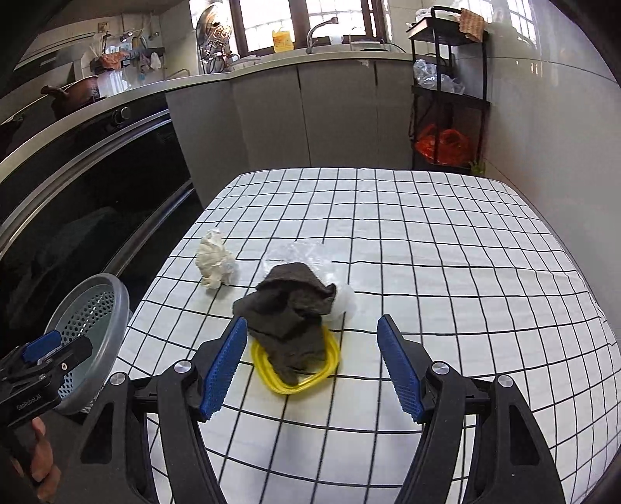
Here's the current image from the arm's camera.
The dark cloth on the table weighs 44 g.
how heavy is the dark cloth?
44 g

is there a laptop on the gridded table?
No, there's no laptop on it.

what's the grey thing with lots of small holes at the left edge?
a plastic basket or colander

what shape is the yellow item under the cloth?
round, like a ring

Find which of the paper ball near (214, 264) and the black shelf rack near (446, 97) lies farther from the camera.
black shelf rack

